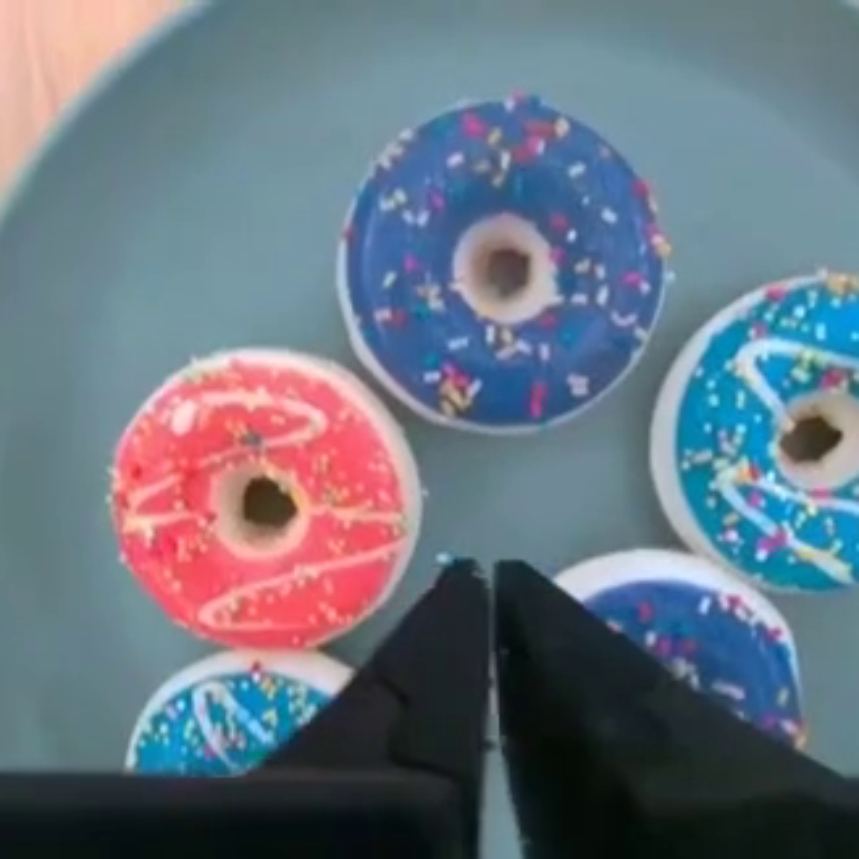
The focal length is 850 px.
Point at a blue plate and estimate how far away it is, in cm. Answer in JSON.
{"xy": [77, 240], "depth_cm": 12.8}
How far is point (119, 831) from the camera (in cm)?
3.4
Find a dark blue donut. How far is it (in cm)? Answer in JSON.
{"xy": [500, 261], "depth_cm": 12.3}
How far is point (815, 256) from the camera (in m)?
0.133
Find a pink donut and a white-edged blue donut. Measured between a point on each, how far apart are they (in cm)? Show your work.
Pink donut: at (264, 495), depth ≈ 13.4 cm
White-edged blue donut: at (705, 631), depth ≈ 12.3 cm
Gap in the image plane ≈ 6.9 cm
Depth gap = 13.4 − 12.3 = 1.1 cm
Straight-line distance = √(gap in the image plane² + depth gap²) = √(6.9² + 1.1²) = 7.0 cm
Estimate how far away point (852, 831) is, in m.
0.038
